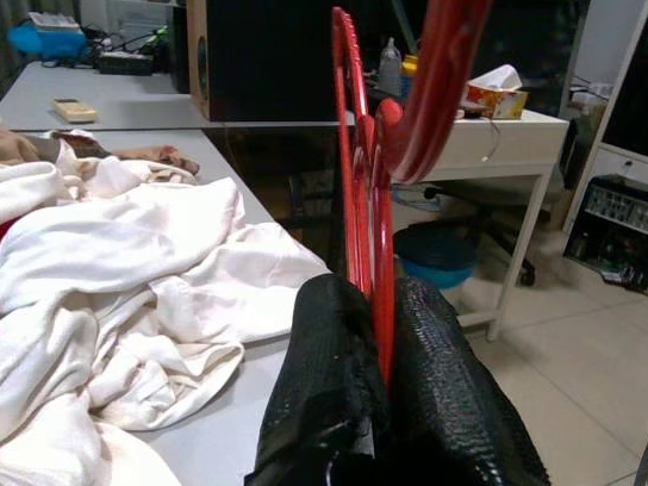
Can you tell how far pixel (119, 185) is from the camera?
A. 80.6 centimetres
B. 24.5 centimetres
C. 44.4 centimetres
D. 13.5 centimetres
C
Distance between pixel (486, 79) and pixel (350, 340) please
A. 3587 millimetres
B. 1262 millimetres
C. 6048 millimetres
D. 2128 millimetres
B
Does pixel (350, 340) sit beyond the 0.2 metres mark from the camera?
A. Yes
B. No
B
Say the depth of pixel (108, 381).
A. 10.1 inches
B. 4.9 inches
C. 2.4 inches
A
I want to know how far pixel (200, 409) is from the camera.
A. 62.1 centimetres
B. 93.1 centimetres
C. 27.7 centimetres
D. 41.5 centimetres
C
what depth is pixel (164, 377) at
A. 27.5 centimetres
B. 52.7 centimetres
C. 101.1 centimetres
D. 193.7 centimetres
A
